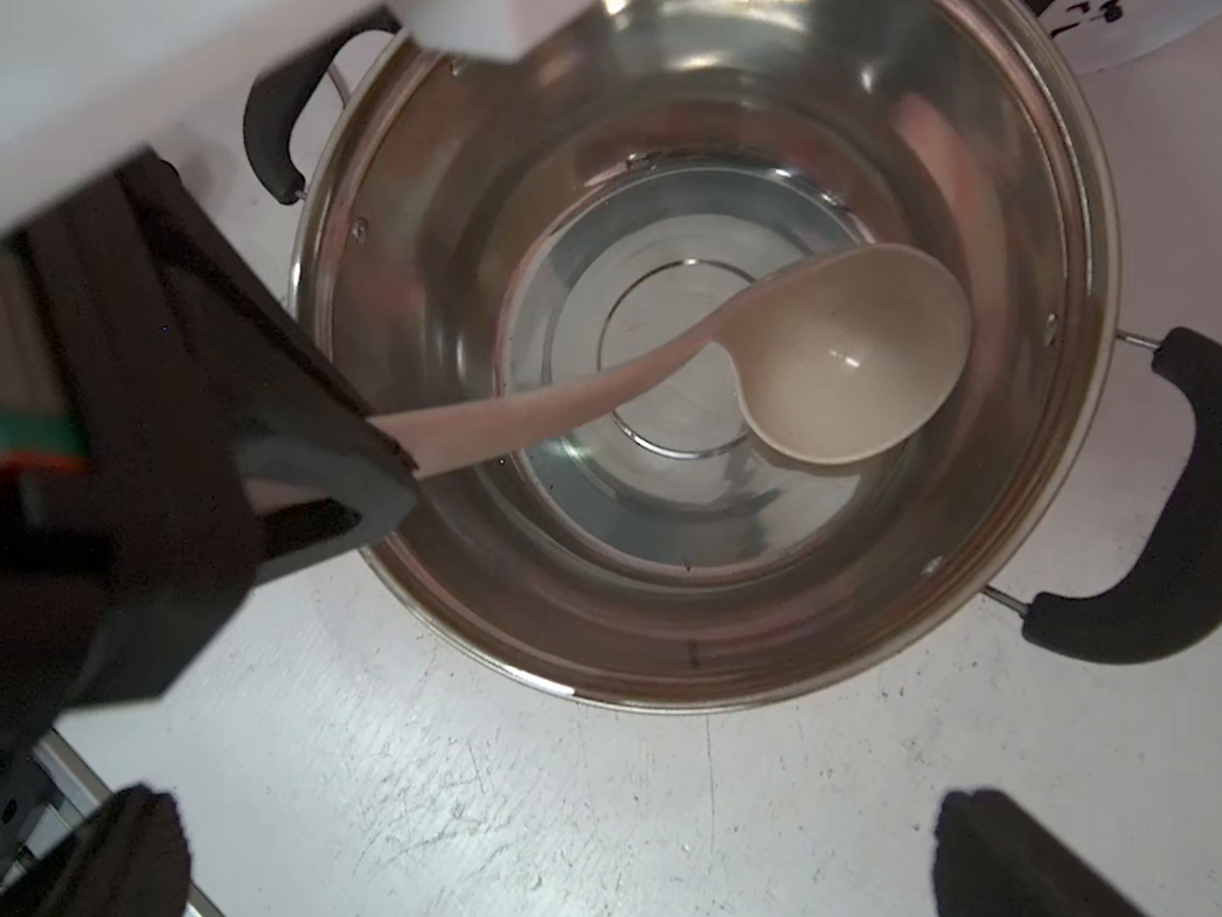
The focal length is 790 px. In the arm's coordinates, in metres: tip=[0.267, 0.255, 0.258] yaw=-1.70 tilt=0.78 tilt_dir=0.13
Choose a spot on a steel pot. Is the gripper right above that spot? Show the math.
Steel pot: pixel (810, 91)
Where the gripper would land: (689, 726)
Error right in the image: about 0.049 m
Error up in the image: about 0.219 m
Image right, in the arm's axes = (cos(yaw), sin(yaw)) = (cos(-1.70), sin(-1.70)) = (-0.129, -0.992)
Image up, in the arm's axes = (-sin(yaw), cos(yaw)) = (0.992, -0.129)
Move = error right * image right + error up * image up = 0.049 * (-0.129, -0.992) + 0.219 * (0.992, -0.129) = (0.211, -0.077) m
New position = tip + move = (0.267, 0.255) + (0.211, -0.077) = (0.478, 0.178) m
Length of the move = sqrt(0.211^2 + (-0.077)^2) = 0.225 m
Lined up (within 0.02 m)? 0.225 >= 0.02, so no
